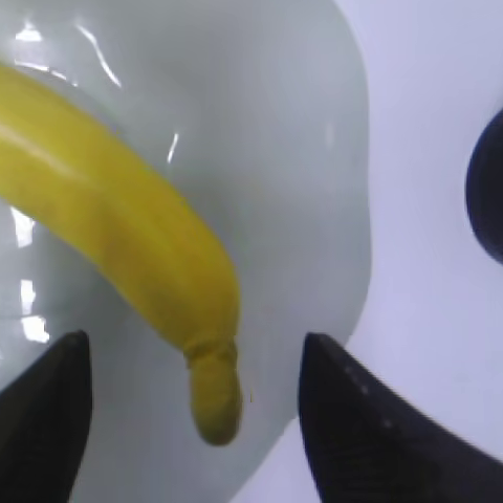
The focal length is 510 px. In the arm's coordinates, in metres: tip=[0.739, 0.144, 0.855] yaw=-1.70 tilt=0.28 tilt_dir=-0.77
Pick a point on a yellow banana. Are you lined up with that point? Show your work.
Yellow banana: pixel (58, 178)
Where the gripper would land: (159, 299)
Offset right in the picture: about -0.032 m
Offset up in the picture: about 0.045 m
Picture right, in the arm's axes = (cos(yaw), sin(yaw)) = (cos(-1.70), sin(-1.70)) = (-0.129, -0.992)
Picture up, in the arm's axes = (-sin(yaw), cos(yaw)) = (0.992, -0.129)
Move = offset right * picture right + offset up * picture up = -0.032 * (-0.129, -0.992) + 0.045 * (0.992, -0.129) = (0.049, 0.026) m
Goal = tip + move = (0.739, 0.144) + (0.049, 0.026) = (0.788, 0.170) m
Distance to move = sqrt(0.049^2 + 0.026^2) = 0.055 m
Lined up (within 0.02 m)? 0.055 >= 0.02, so no
